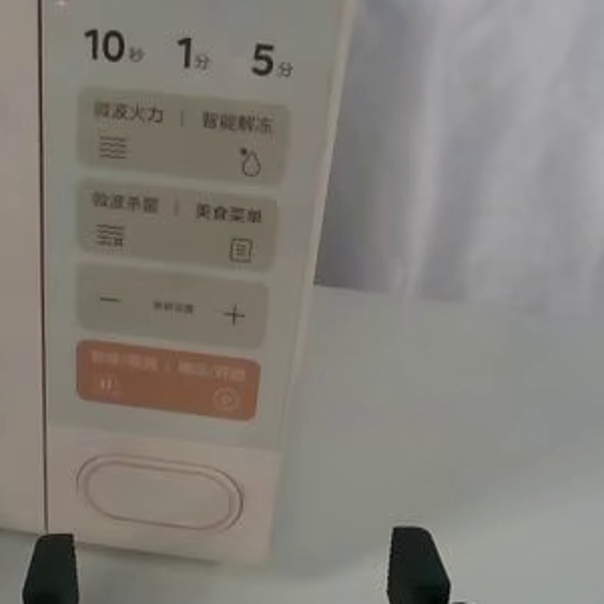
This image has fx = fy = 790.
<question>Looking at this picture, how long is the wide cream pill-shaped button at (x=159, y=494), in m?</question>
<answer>around 0.058 m</answer>
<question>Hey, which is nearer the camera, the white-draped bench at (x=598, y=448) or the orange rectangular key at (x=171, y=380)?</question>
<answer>the orange rectangular key</answer>
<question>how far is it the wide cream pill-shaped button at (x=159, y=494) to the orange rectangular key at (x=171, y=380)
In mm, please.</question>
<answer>around 48 mm</answer>
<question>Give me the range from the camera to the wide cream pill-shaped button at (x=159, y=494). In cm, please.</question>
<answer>around 27.3 cm</answer>
